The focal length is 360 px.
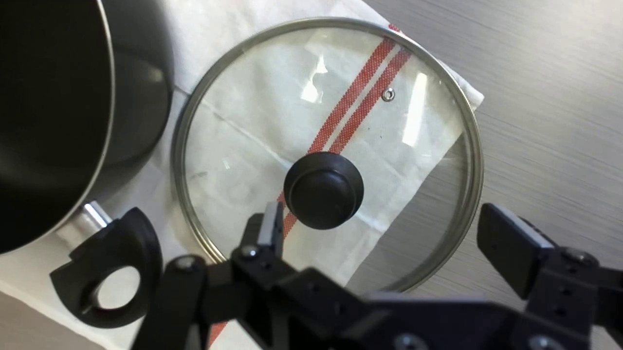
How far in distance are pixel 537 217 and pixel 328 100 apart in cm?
20.4

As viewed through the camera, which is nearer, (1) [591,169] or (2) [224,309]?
(2) [224,309]

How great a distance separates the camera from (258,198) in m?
0.31

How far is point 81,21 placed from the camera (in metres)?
0.28

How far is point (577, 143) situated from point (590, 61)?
0.06 m

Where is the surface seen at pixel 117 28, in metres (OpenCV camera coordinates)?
(-0.107, -0.081, 0.197)

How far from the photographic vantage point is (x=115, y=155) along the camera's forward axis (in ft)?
0.72

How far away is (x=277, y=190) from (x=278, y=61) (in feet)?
0.35

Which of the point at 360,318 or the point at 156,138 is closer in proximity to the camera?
the point at 360,318

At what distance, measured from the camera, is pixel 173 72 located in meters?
0.28

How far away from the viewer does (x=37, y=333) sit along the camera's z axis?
0.36 metres

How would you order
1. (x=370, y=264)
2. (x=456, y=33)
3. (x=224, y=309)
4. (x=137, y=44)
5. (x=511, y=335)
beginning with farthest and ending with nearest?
(x=370, y=264), (x=456, y=33), (x=137, y=44), (x=224, y=309), (x=511, y=335)

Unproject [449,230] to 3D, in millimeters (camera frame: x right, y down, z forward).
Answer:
(116, 46, 302)

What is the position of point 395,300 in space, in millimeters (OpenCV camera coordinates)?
(23, 34, 98)

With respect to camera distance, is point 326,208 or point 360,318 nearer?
point 360,318

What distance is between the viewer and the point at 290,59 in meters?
0.28

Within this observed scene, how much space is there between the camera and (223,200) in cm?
31.6

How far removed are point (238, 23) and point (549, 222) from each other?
30.7 centimetres

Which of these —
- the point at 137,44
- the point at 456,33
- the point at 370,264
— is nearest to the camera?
the point at 137,44

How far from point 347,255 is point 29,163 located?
0.944ft

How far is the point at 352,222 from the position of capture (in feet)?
1.02

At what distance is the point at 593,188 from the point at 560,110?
2.92 inches

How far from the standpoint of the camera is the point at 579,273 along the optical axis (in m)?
0.10
